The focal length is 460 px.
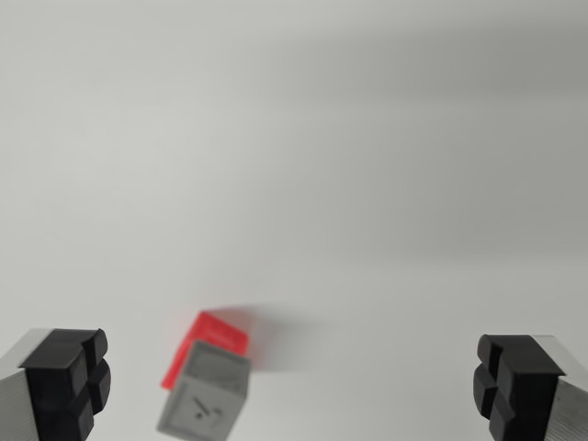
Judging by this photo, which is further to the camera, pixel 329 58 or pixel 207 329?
pixel 207 329

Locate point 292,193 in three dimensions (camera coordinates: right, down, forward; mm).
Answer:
(-6, -26, 419)

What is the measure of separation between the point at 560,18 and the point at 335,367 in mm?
368

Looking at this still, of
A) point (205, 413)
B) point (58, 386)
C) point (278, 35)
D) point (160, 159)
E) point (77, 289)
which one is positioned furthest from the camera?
point (77, 289)

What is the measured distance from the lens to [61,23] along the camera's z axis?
0.38 meters

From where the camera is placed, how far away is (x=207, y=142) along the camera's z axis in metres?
0.41

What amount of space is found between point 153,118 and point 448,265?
297 millimetres

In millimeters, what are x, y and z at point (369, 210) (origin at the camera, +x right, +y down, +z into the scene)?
(64, -10, 423)

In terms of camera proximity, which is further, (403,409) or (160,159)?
(403,409)

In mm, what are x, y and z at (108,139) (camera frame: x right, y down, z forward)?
(-166, -72, 408)

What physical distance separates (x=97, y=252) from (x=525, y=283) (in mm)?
402

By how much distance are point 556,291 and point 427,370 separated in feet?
0.47

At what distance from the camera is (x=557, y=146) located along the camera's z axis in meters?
0.41

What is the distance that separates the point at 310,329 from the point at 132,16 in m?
0.32

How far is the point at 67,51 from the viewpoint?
1.273 feet

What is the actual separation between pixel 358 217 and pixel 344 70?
0.13 meters

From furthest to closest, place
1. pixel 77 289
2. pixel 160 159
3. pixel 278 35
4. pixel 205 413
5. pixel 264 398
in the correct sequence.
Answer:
pixel 264 398
pixel 77 289
pixel 160 159
pixel 278 35
pixel 205 413

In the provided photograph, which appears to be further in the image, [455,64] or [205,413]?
[455,64]

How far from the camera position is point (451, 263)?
437 mm

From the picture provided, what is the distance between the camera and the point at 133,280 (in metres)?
0.45

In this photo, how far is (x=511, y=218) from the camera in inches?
16.69

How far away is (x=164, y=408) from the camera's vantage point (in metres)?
0.37

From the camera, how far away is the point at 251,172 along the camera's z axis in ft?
1.36
